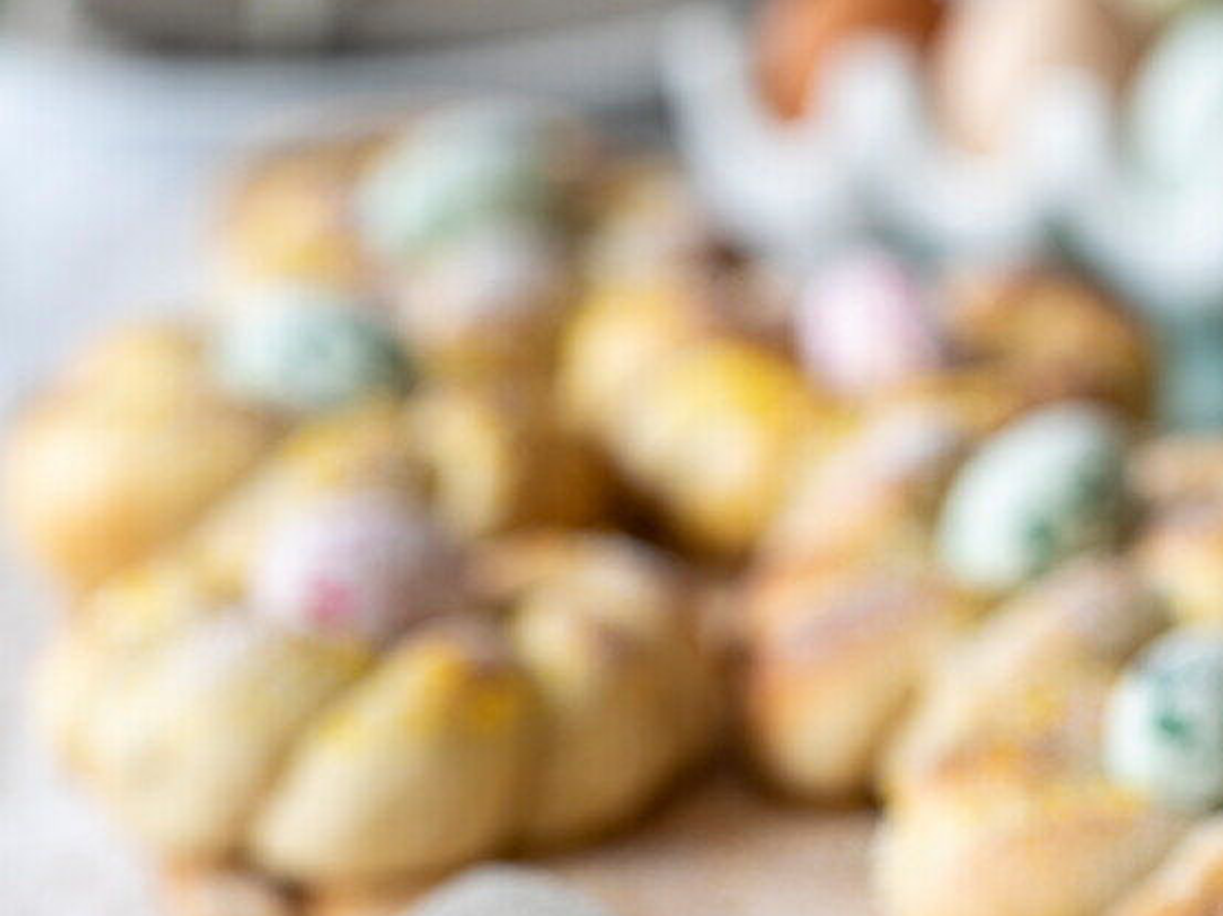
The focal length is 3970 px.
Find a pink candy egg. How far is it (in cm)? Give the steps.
Location: (357, 567)
Edge pixels: (251, 580), (461, 560)
Apparent size = √((461 - 251)² + (580 - 560)²) = 211 px
Physical size ≈ 3.3 cm
Depth = focal length × physical size / apparent size = 3970 × 3.3 / 211 = 62.1 cm
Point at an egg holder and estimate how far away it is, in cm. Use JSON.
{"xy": [1109, 169], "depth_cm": 79.1}
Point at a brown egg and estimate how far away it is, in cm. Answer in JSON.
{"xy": [1025, 38], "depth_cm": 82.1}
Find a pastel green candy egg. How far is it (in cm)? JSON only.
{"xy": [1208, 720], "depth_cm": 56.1}
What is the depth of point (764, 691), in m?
0.64
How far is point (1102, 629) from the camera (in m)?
0.60
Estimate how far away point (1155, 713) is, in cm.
56.4
